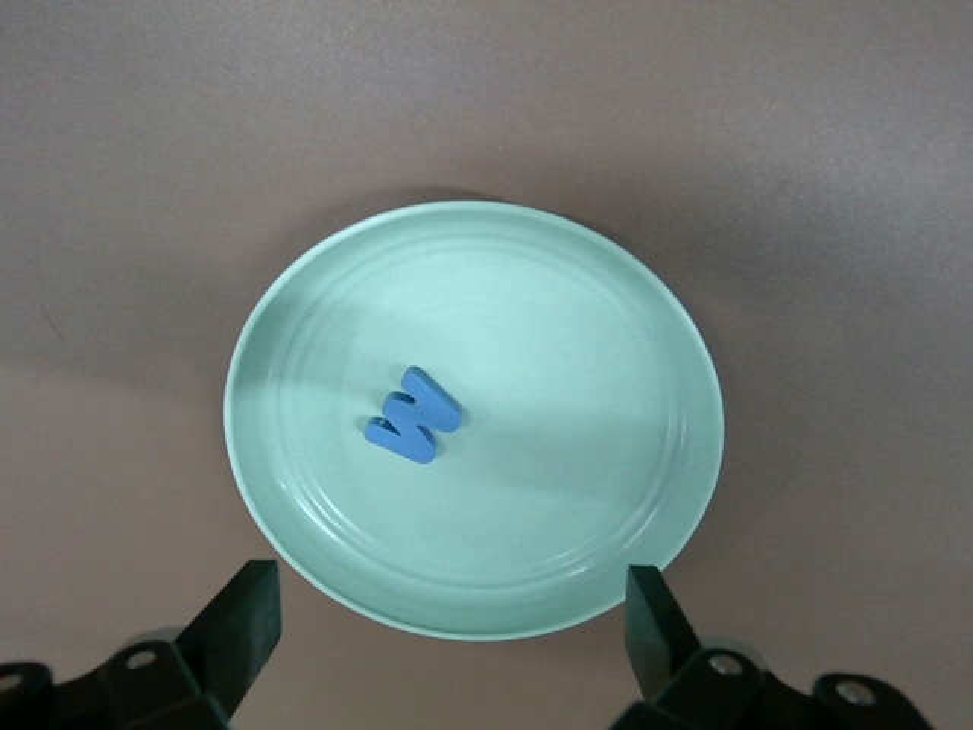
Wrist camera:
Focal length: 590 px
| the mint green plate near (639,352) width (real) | 7.7 inches |
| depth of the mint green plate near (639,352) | 9.4 inches |
